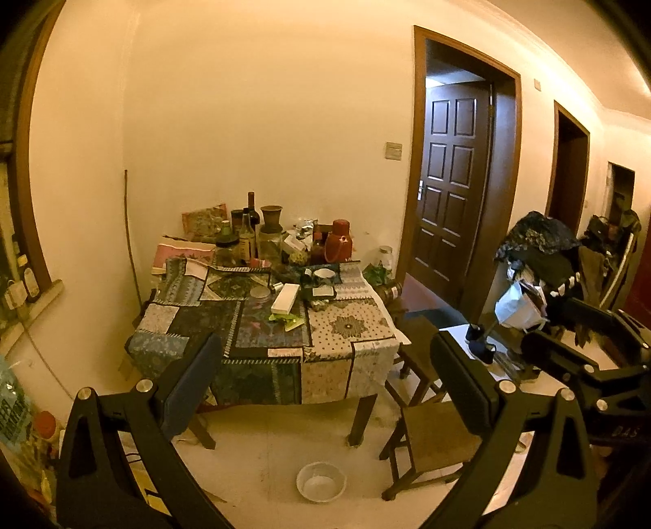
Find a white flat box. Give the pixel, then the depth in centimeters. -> <285, 298>, 74 cm
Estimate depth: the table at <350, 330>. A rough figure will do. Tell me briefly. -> Approximately 65 cm.
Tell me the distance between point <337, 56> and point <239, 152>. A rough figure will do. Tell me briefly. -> approx 66 cm
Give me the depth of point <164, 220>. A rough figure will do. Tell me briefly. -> 106 cm, roughly.
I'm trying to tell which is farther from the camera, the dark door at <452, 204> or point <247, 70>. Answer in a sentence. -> The dark door at <452, 204> is more distant.
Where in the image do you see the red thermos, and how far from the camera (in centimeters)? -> <338, 246>, 91 cm
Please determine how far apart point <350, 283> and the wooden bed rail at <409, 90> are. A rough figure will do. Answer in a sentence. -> No wooden bed rail in view, so I can't say.
